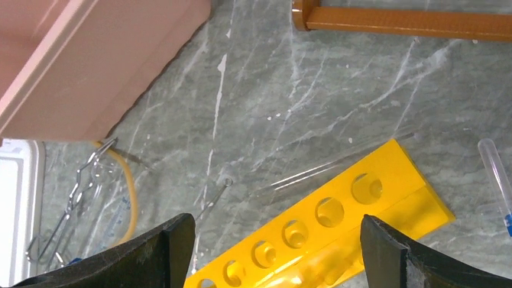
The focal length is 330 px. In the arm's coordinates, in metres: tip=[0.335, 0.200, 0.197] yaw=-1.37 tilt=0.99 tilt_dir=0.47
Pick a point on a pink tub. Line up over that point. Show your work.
Pink tub: at (63, 57)
Spot straight below the gripper: (334, 215)
Offset right in the image ≈ -0.241 m
Offset up in the image ≈ 0.143 m
Image right, in the arm's axes = (cos(yaw), sin(yaw)) = (cos(-1.37), sin(-1.37)) = (0.199, -0.980)
Image up, in the arm's axes = (-sin(yaw), cos(yaw)) = (0.980, 0.199)
Move = offset right * image right + offset up * image up = -0.241 * (0.199, -0.980) + 0.143 * (0.980, 0.199) = (0.092, 0.265) m
Goal = tip + move = (0.335, 0.200) + (0.092, 0.265) = (0.427, 0.465) m
Distance to move = sqrt(0.092^2 + 0.265^2) = 0.281 m
Already lined up (within 0.02 m)? 0.281 >= 0.02, so no
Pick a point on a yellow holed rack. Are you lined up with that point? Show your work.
Yellow holed rack: at (298, 257)
Spot straight below the gripper: (334, 215)
Offset right in the image ≈ -0.028 m
Offset up in the image ≈ -0.031 m
Image right, in the arm's axes = (cos(yaw), sin(yaw)) = (cos(-1.37), sin(-1.37)) = (0.199, -0.980)
Image up, in the arm's axes = (-sin(yaw), cos(yaw)) = (0.980, 0.199)
Move = offset right * image right + offset up * image up = -0.028 * (0.199, -0.980) + (-0.031) * (0.980, 0.199) = (-0.036, 0.021) m
Goal = tip + move = (0.335, 0.200) + (-0.036, 0.021) = (0.299, 0.221) m
Distance to move = sqrt((-0.036)^2 + 0.021^2) = 0.042 m
Lined up (within 0.02 m)? 0.042 >= 0.02, so no
